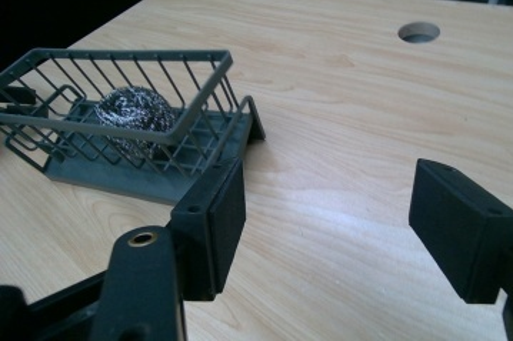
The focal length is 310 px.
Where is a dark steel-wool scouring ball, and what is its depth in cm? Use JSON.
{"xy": [133, 109], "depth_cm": 23.8}
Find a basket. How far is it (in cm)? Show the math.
Position in the image: (210, 134)
Edges: (131, 194), (132, 50)
Size in the image = √((132 − 131)² + (194 − 50)²) = 144 px
True size ≈ 13.1 cm
Distance from the camera = focal length × true size ÷ size in the image = 310 × 13.1 ÷ 144 = 28.2 cm
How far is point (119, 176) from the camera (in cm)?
29.8
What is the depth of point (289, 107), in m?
0.342
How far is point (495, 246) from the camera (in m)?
0.070
